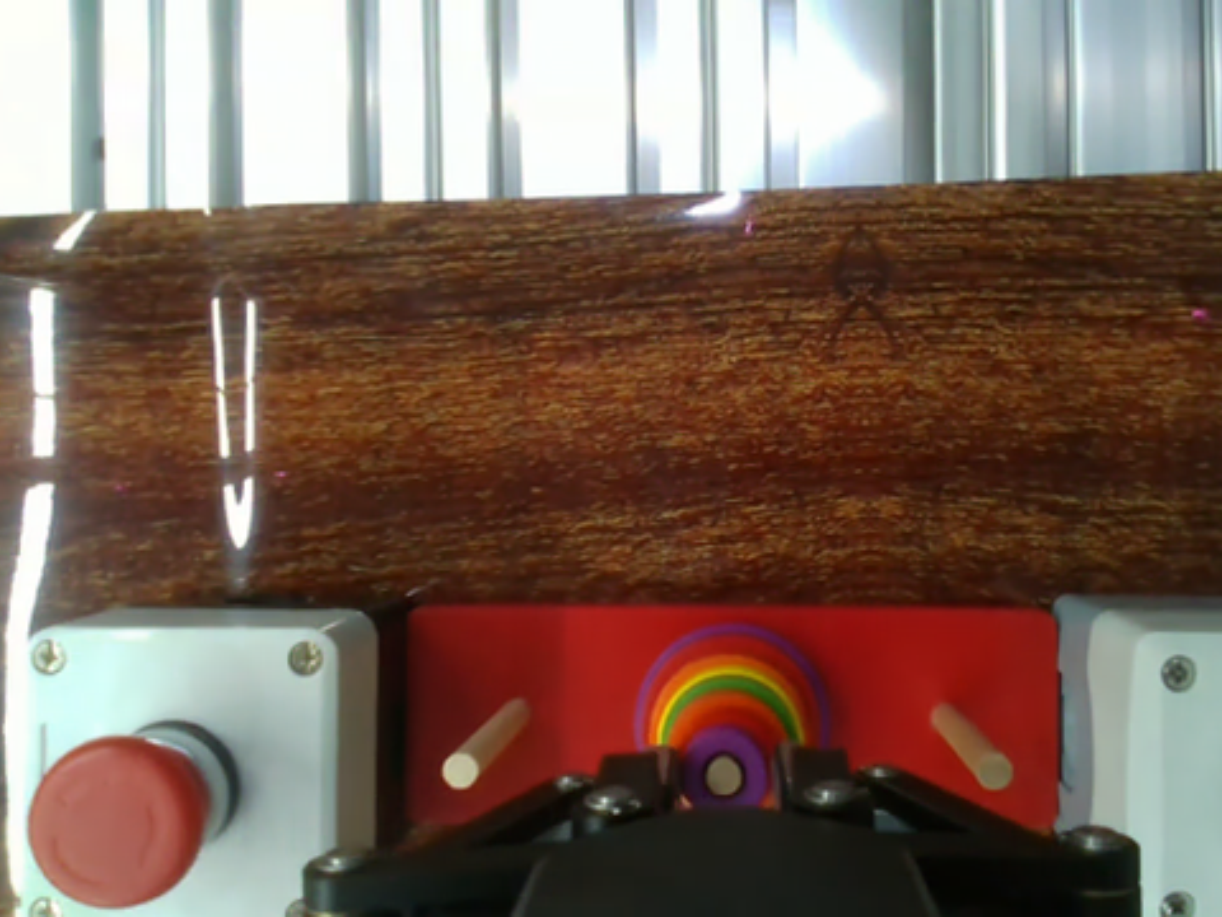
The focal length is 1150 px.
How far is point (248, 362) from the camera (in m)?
0.33
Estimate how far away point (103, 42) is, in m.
0.33
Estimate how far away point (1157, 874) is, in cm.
25.5
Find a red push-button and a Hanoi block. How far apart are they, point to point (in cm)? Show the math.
Red push-button: at (138, 803), depth ≈ 23.1 cm
Hanoi block: at (726, 770), depth ≈ 25.6 cm
Difference in the image plane ≈ 11.7 cm
Depth difference = 25.6 − 23.1 = 2.5 cm
Distance = √(difference in the image plane² + depth difference²) = √(11.7² + 2.5²) = 12.0 cm
